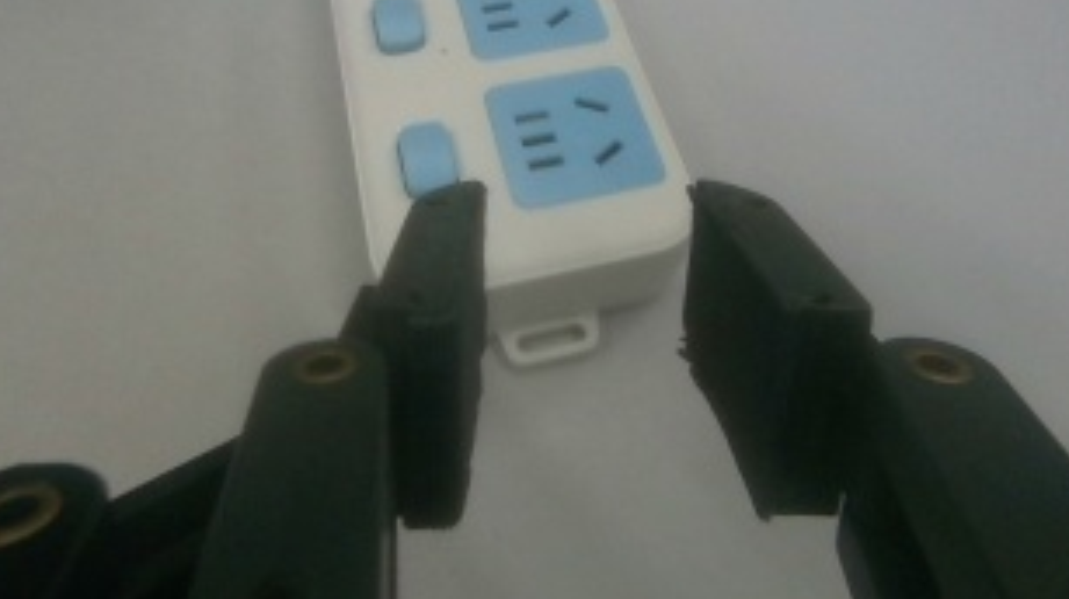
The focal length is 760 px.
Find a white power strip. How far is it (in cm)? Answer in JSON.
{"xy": [492, 78], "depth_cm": 17.9}
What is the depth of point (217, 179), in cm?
19.7
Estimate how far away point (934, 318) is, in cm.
18.2
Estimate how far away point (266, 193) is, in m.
0.195
